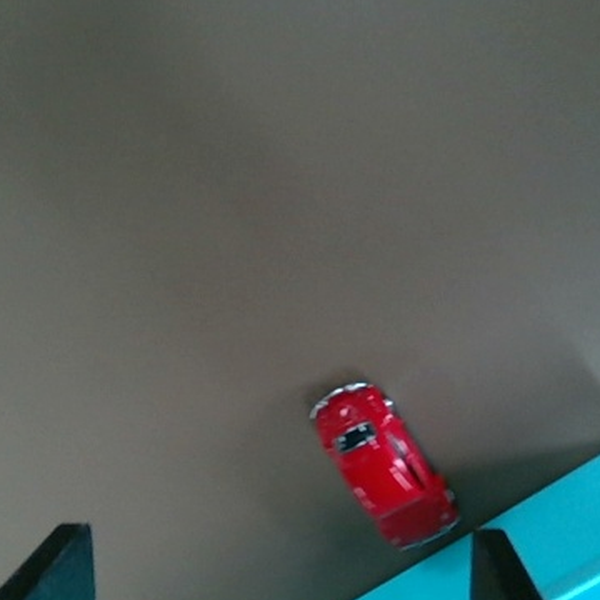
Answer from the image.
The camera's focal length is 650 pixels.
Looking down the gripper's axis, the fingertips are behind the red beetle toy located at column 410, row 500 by 0.20 m.
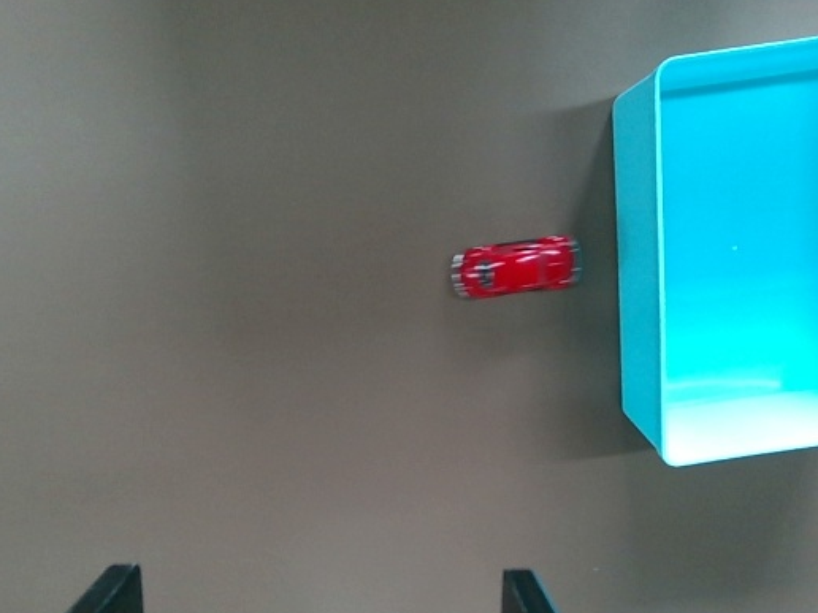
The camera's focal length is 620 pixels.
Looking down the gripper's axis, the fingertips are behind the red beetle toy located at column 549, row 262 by 0.40 m.
